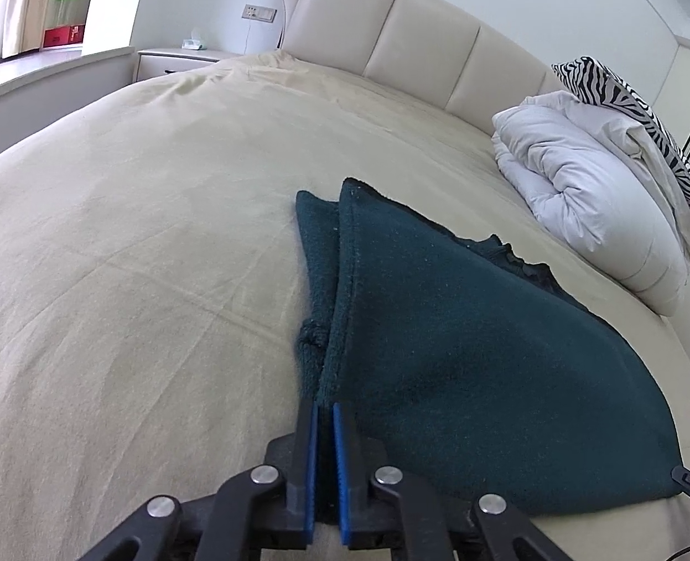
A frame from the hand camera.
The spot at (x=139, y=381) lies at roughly 109 millimeters from the camera.
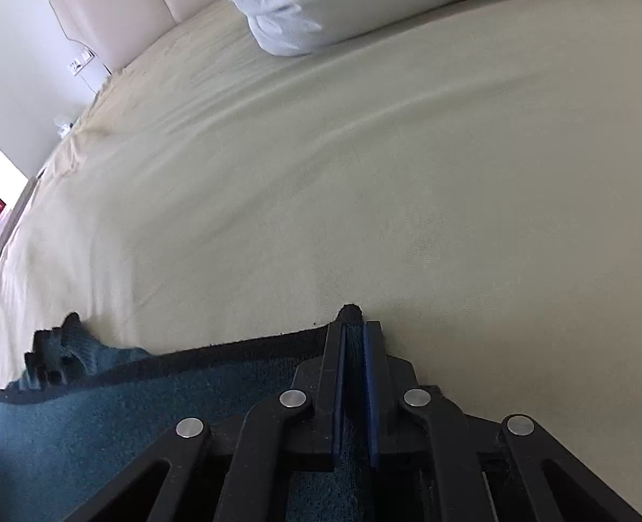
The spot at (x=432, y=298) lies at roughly 121 millimeters from the camera.
